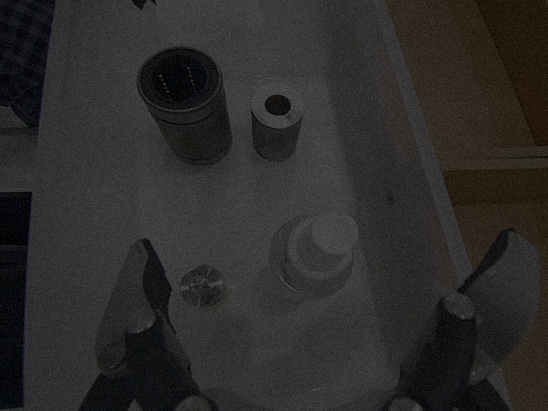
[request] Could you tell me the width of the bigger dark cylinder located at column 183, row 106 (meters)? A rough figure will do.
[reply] 0.05 meters.
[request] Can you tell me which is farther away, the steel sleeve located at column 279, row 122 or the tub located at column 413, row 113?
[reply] The steel sleeve.
